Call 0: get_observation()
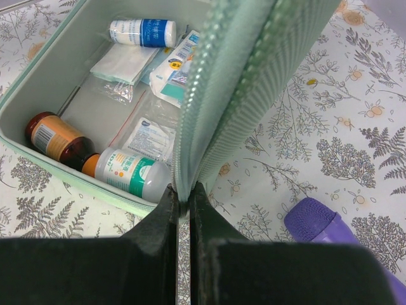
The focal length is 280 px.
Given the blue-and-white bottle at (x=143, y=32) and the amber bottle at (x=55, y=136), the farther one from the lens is the blue-and-white bottle.
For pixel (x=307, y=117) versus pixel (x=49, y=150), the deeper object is pixel (x=307, y=117).
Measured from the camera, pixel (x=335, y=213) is 264 mm away.
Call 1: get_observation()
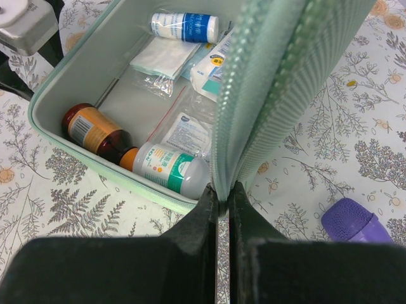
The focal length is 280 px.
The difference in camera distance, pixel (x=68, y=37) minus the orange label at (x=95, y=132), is 136 mm.
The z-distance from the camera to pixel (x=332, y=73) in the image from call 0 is 380 mm.
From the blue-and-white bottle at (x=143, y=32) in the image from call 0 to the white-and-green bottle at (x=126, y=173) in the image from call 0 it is 189 mm.
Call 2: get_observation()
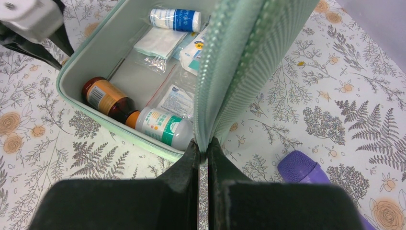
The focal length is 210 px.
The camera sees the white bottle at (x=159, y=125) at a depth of 268 mm.
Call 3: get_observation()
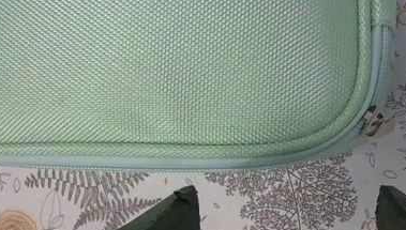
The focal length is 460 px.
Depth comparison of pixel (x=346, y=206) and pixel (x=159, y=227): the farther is pixel (x=346, y=206).
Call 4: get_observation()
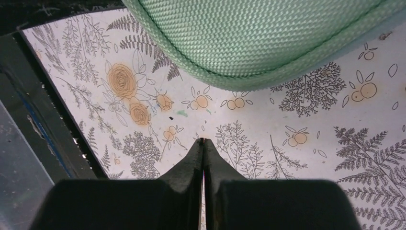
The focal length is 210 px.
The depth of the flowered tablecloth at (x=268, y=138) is 191 mm.
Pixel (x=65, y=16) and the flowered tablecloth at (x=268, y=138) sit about 169 mm from each other.
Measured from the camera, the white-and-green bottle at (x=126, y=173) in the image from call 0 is 267 mm away.
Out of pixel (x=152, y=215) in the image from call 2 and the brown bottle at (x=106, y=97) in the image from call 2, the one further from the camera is the brown bottle at (x=106, y=97) in the image from call 2.
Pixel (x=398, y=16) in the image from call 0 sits 409 mm from the camera.
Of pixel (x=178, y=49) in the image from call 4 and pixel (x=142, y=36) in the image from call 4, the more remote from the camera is pixel (x=142, y=36) in the image from call 4.
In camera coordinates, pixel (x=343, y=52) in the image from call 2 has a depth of 374 mm.
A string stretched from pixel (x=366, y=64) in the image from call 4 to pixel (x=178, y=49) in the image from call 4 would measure 137 mm.
